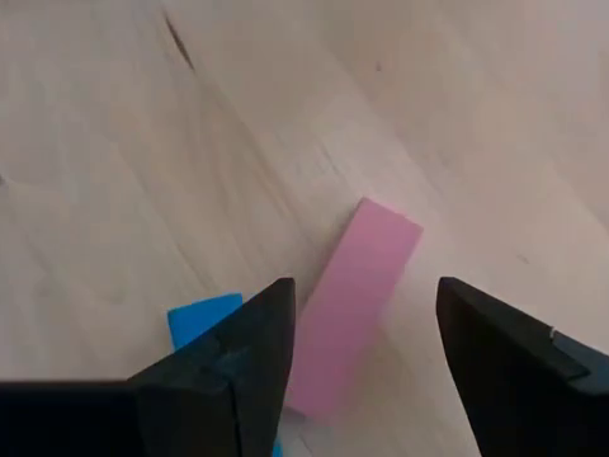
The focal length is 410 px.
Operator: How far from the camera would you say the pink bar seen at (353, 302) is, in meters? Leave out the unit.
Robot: 0.145
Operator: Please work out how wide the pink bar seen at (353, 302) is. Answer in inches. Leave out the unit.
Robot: 1.0
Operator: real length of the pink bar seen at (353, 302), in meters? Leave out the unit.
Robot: 0.085
